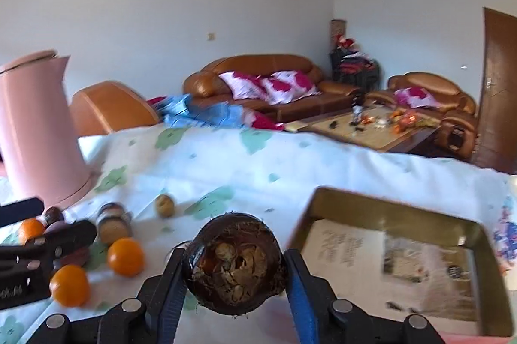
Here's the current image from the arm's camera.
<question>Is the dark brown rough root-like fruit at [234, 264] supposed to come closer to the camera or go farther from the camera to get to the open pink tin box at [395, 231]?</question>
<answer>farther</answer>
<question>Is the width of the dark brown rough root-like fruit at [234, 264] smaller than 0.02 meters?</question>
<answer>No</answer>
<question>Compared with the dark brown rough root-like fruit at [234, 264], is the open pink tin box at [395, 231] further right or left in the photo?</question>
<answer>right</answer>
